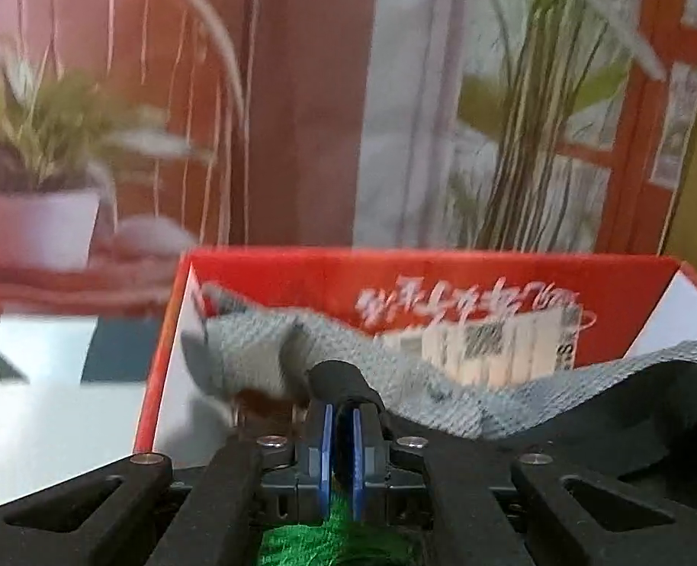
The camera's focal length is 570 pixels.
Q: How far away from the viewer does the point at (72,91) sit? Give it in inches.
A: Depth: 17 in.
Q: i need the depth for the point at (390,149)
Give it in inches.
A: Roughly 21 in from the viewpoint.
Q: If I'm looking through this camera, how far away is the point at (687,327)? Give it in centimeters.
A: I'd say 29 cm.
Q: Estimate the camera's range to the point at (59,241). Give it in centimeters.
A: Roughly 51 cm.
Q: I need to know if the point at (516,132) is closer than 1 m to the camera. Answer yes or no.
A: Yes.
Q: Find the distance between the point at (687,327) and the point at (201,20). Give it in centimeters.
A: I'd say 43 cm.
